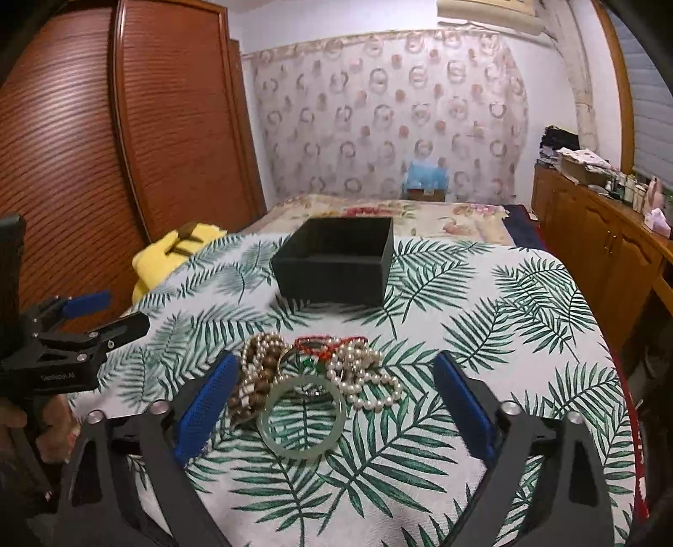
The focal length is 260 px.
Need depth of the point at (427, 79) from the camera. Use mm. Around 1454 millimetres.
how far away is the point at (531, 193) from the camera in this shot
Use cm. Around 165.5 centimetres.
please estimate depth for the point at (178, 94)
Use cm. Around 74.7 centimetres.
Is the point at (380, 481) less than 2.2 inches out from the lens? No.
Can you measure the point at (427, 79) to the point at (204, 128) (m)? Around 1.661 metres.
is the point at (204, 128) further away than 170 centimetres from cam No.
